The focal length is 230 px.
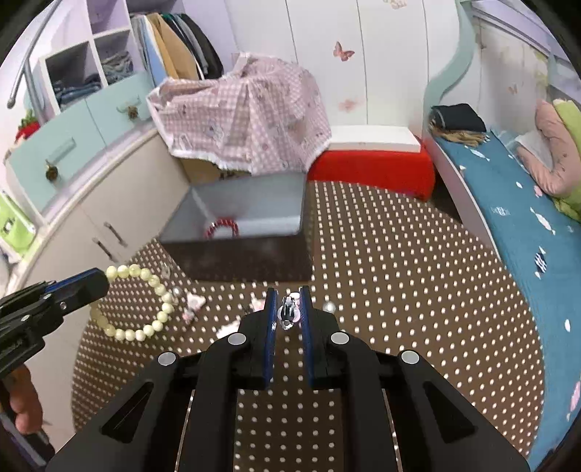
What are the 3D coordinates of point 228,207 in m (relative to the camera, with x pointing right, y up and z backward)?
(-0.078, 0.037, -0.278)

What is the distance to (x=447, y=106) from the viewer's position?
92.4 centimetres

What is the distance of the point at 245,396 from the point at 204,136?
0.84m

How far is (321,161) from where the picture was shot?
3.853ft

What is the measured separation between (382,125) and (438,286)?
1.39 metres

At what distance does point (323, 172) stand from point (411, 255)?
42.53 inches

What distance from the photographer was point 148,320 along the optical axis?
8.30 inches

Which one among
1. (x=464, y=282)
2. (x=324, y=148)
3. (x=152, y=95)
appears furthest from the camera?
(x=324, y=148)

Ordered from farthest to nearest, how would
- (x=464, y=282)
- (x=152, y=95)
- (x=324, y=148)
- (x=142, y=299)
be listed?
(x=324, y=148) > (x=152, y=95) > (x=142, y=299) > (x=464, y=282)

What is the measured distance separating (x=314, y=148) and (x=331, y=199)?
3.002 ft

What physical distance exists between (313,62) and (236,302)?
1.41 meters

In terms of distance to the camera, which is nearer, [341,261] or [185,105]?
[341,261]

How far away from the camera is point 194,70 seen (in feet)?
2.80

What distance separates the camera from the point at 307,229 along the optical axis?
0.20 meters

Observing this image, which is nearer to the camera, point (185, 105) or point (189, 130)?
point (185, 105)

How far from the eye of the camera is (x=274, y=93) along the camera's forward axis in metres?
0.73

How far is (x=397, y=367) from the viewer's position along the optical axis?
0.06 meters

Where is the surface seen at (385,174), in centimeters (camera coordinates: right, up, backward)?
(52.8, 34.4, -114.8)

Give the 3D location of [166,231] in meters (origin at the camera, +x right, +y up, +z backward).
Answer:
(-0.127, 0.005, -0.207)

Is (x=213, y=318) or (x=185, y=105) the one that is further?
(x=185, y=105)

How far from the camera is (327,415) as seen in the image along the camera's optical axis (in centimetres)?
12.7

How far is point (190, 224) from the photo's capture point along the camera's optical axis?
0.25 m

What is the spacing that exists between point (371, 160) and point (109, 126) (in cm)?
125.2
